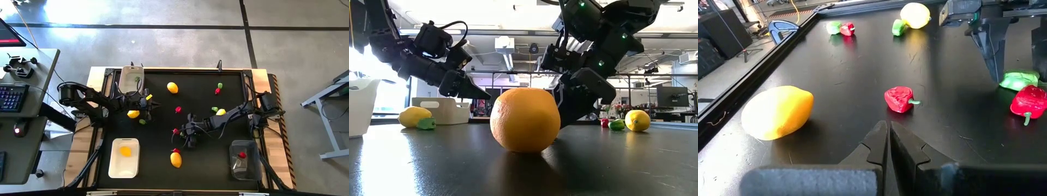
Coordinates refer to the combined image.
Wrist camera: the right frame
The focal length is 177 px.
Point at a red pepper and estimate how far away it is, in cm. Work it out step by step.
Position in the image: (899, 100)
Edges: (888, 106), (912, 91)
Apparent size = sqrt((912 - 888)**2 + (106 - 91)**2) = 28 px
True size ~ 3.5 cm
Depth = focal length * true size / apparent size = 177 * 3.5 / 28 = 22.1 cm
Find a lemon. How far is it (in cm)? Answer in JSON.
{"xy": [777, 111], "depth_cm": 19.0}
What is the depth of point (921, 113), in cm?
21.2
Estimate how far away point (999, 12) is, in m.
0.19
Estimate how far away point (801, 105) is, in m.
0.21
